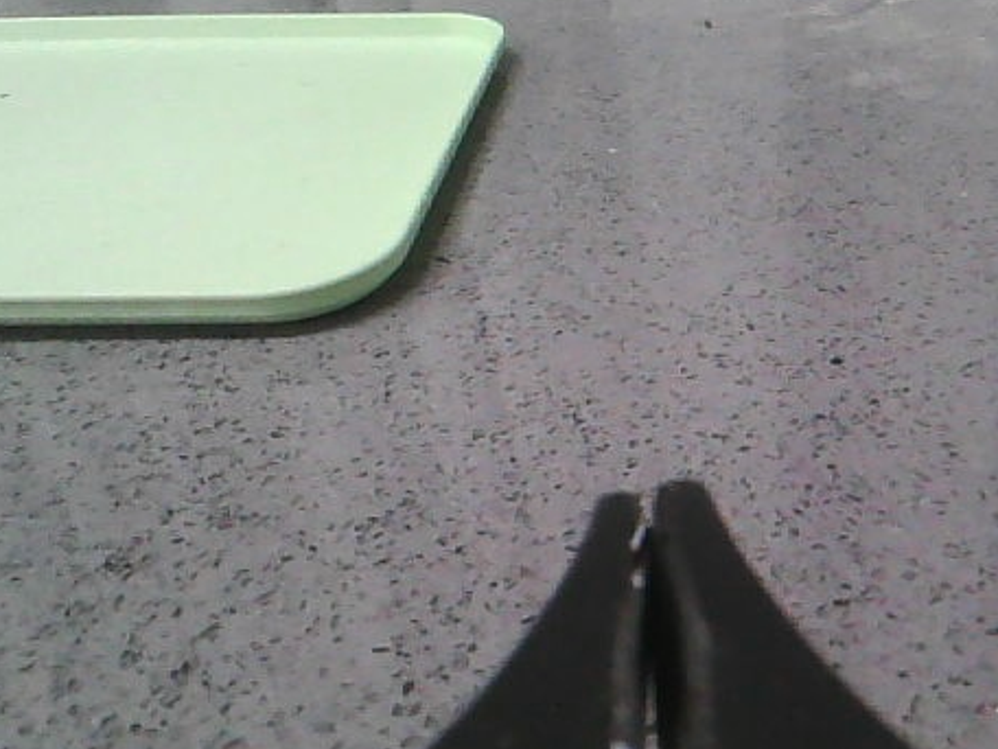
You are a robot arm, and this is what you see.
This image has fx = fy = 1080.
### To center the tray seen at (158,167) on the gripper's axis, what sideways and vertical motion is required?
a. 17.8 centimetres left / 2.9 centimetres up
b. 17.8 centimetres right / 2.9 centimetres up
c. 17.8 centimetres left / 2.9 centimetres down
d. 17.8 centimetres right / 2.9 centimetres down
c. 17.8 centimetres left / 2.9 centimetres down

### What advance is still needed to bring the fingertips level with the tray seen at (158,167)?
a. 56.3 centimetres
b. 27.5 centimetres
b. 27.5 centimetres

